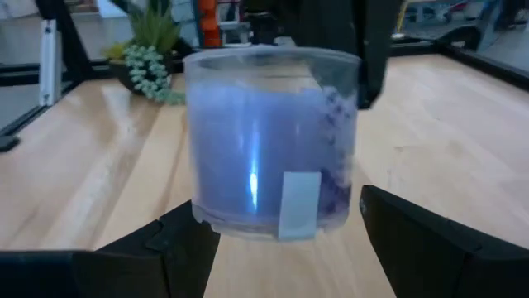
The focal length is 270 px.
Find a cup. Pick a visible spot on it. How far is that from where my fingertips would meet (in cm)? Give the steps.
Where the fingertips would meet: at (291, 195), depth ≈ 10.9 cm
Cup: at (272, 149), depth ≈ 6.3 cm
Forward = object depth - fingertip depth = 6.3 - 10.9 = -4.6 cm
Right of the fingertips ≈ -0.9 cm
Down from the fingertips ≈ -1.9 cm
Total distance = sqrt(forward^2 + right^2 + down^2) = sqrt((-4.6)^2 + (-0.9)^2 + (-1.9)^2) = 5.1 cm
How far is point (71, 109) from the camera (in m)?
0.413
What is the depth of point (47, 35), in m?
0.443
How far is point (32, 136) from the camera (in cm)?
34.7
